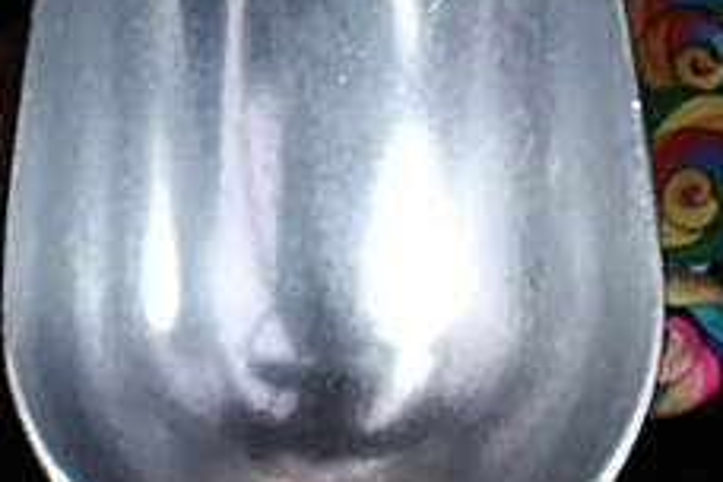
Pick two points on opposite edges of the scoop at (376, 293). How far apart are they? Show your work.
Actual span ~ 5.8 cm
Opposite edges: (6, 354), (654, 248)
Span in pixels = sqrt((654 - 6)**2 + (354 - 248)**2) = 657 px
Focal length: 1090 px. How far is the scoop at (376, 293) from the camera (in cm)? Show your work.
Depth = focal length * actual span / span in pixels = 1090 * 5.8 / 657 = 9.6 cm
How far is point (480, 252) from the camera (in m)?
0.103
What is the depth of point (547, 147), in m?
0.104
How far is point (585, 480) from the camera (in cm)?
8.7
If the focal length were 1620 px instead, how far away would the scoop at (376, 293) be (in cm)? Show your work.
Depth = focal length * actual span / span in pixels = 1620 * 5.8 / 657 = 14.3 cm
